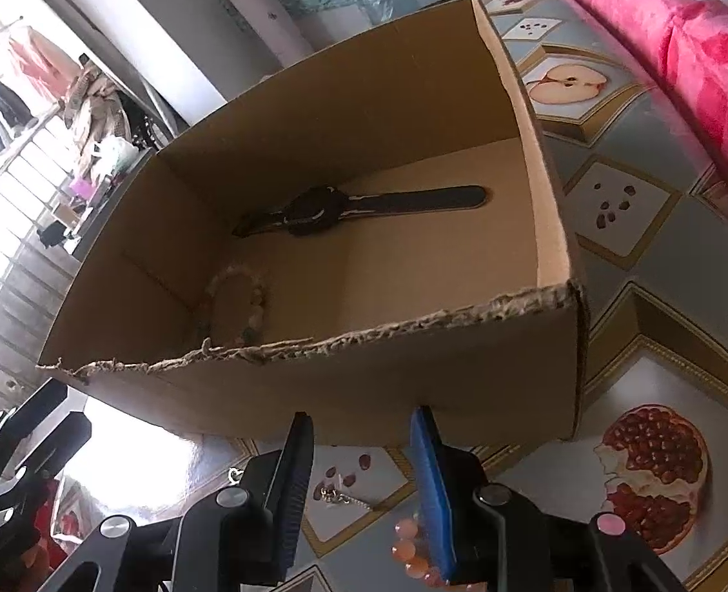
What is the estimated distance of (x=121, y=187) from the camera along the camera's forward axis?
1307mm

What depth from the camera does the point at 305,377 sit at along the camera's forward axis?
0.340 feet

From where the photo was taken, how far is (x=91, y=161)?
5.034ft

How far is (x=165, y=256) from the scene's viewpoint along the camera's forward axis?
0.308 metres

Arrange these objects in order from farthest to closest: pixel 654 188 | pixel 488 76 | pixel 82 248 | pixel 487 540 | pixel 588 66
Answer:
pixel 82 248
pixel 588 66
pixel 488 76
pixel 654 188
pixel 487 540

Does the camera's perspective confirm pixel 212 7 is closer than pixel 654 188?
No

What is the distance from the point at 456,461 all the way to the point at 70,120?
7.996ft

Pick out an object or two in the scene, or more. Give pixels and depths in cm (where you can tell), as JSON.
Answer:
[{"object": "watch", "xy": [357, 210], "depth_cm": 28.4}, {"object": "orange bracelet", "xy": [415, 552]}]

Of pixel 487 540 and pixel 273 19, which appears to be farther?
pixel 273 19

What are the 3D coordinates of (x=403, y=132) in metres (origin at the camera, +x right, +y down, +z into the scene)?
(0.029, -0.120, 0.272)

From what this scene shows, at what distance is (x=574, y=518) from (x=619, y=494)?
2.1 centimetres

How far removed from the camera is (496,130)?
25.4cm

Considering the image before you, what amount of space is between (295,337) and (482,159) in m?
0.176

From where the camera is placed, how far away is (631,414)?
13.2 cm

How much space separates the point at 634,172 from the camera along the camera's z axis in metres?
0.188

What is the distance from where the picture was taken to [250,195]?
1.132 ft

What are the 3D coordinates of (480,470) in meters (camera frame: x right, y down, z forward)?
(0.028, 0.041, 0.085)

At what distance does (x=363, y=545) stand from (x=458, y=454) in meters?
0.104
